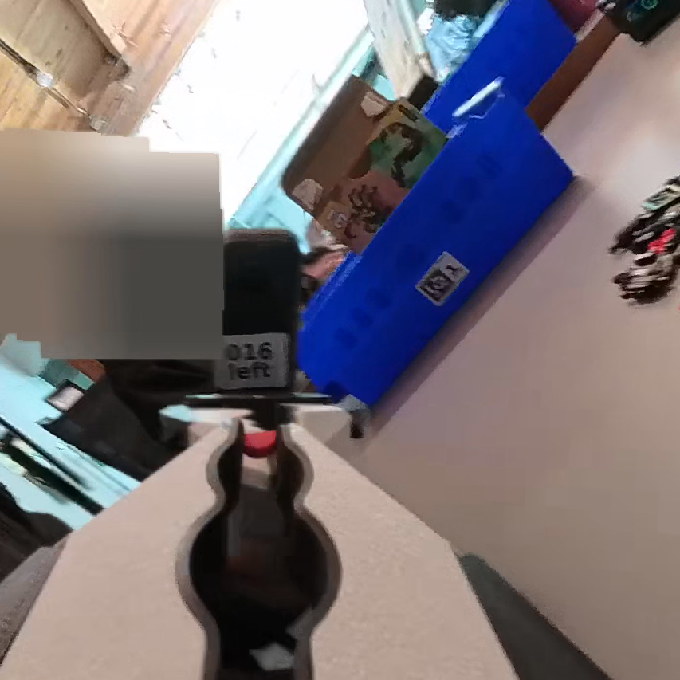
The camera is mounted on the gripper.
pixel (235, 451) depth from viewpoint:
12.1 cm
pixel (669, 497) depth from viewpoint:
22.1 cm
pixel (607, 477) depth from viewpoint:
25.7 cm
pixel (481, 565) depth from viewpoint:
8.9 cm
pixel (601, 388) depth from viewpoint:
31.2 cm
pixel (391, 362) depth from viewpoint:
64.3 cm
